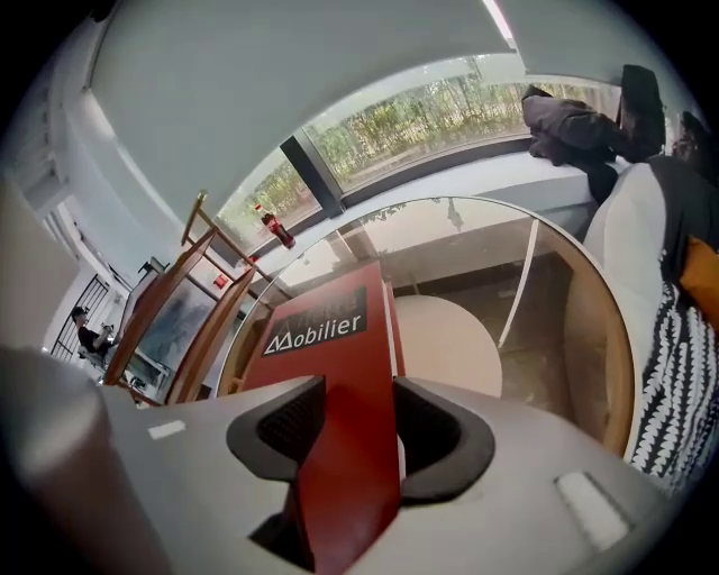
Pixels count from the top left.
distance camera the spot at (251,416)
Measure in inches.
Estimated at 2 inches.
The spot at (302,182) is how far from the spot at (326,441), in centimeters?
That's roughly 93 centimeters.
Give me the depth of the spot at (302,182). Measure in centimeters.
Somewhere near 72 centimeters.
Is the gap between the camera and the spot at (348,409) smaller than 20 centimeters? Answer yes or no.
Yes
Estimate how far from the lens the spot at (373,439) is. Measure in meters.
Somewhere near 0.08 meters.
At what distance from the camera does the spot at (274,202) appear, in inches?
It's roughly 32 inches from the lens.
